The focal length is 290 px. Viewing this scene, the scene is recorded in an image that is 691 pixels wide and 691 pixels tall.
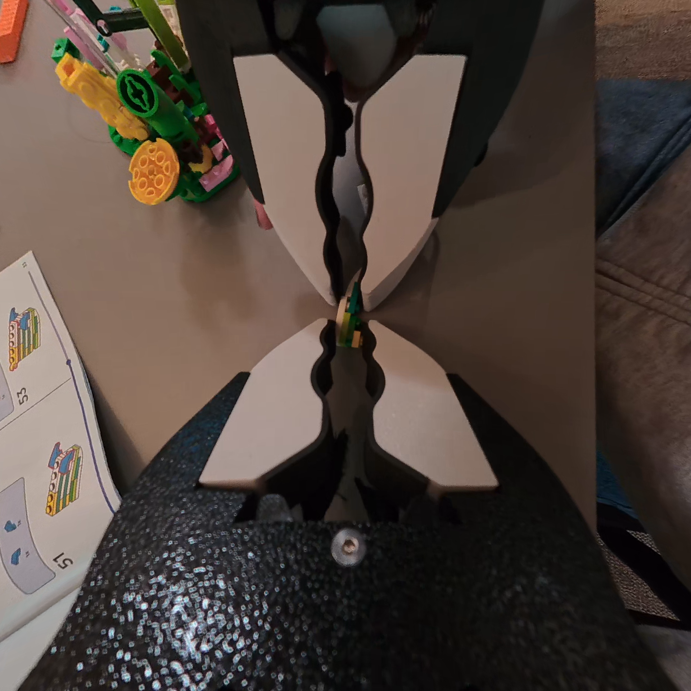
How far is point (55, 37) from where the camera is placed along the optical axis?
21.7 centimetres

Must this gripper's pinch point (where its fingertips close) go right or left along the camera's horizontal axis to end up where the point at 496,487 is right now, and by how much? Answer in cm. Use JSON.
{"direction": "right", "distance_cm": 3.2}

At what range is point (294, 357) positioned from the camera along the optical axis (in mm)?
101

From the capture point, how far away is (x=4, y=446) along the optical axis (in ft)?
0.527

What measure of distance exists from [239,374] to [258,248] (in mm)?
96

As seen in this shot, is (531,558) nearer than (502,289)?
Yes

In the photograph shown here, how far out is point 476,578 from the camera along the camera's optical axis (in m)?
0.046

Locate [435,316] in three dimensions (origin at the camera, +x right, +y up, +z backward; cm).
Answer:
(4.5, 1.4, -14.3)

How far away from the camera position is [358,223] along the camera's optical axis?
0.158 metres

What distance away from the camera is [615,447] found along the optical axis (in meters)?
0.171

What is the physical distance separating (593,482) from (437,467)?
0.104m

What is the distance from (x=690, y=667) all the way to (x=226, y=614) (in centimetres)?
18.8

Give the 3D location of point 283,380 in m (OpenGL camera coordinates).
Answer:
(-0.020, -0.011, -0.091)

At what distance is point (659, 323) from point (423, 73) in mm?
196

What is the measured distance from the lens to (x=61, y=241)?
184mm

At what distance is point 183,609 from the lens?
43 millimetres

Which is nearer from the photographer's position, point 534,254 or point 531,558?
point 531,558

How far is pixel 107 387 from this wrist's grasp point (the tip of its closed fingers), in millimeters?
139

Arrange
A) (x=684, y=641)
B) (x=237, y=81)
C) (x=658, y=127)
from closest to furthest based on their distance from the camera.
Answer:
1. (x=237, y=81)
2. (x=684, y=641)
3. (x=658, y=127)

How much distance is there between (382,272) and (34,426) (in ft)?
0.676

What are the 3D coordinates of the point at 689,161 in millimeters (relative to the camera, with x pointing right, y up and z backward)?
(214, 115, -181)

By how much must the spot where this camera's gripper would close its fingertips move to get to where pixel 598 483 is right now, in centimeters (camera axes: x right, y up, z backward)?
(22.6, -13.3, -11.6)

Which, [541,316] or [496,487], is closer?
[496,487]

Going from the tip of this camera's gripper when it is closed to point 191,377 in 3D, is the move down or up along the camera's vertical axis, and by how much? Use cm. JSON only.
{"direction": "down", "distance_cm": 2.6}

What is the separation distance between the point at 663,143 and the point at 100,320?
0.455 metres

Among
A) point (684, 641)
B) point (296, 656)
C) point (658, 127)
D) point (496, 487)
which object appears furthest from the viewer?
point (658, 127)

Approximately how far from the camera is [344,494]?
0.443ft
